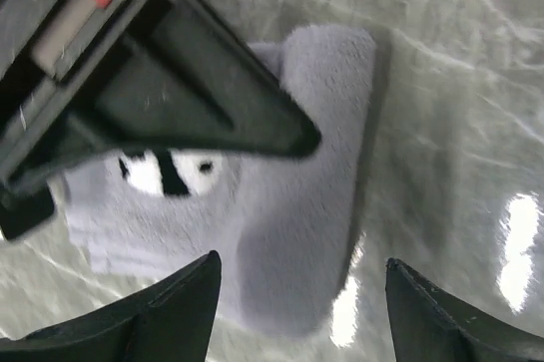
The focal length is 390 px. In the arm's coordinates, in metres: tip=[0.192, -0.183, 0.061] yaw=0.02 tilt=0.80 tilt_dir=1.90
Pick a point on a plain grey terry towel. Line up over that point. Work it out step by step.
Plain grey terry towel: at (275, 216)
Spot straight below the gripper: (329, 247)
Offset right in the picture ~ -0.023 m
Offset up in the picture ~ 0.014 m
Picture right, in the arm's axes = (cos(yaw), sin(yaw)) = (cos(0.02), sin(0.02)) = (1.000, 0.020)
Picture up, in the arm's axes = (-sin(yaw), cos(yaw)) = (-0.020, 1.000)
Move = offset right * picture right + offset up * picture up = -0.023 * (1.000, 0.020) + 0.014 * (-0.020, 1.000) = (-0.023, 0.014) m
Target = tip + move = (0.192, -0.183) + (-0.023, 0.014) = (0.169, -0.169) m
Distance to move = sqrt((-0.023)**2 + 0.014**2) = 0.027 m
Lined up already (within 0.02 m)? 0.027 >= 0.02, so no
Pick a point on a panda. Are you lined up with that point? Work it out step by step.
Panda: at (170, 174)
Spot straight below the gripper: (329, 247)
Offset right in the picture ~ -0.094 m
Offset up in the picture ~ 0.033 m
Picture right, in the arm's axes = (cos(yaw), sin(yaw)) = (cos(0.02), sin(0.02)) = (1.000, 0.020)
Picture up, in the arm's axes = (-sin(yaw), cos(yaw)) = (-0.020, 1.000)
Move = offset right * picture right + offset up * picture up = -0.094 * (1.000, 0.020) + 0.033 * (-0.020, 1.000) = (-0.095, 0.031) m
Target = tip + move = (0.192, -0.183) + (-0.095, 0.031) = (0.097, -0.152) m
Distance to move = sqrt((-0.095)**2 + 0.031**2) = 0.100 m
Lined up (within 0.02 m)? 0.100 >= 0.02, so no
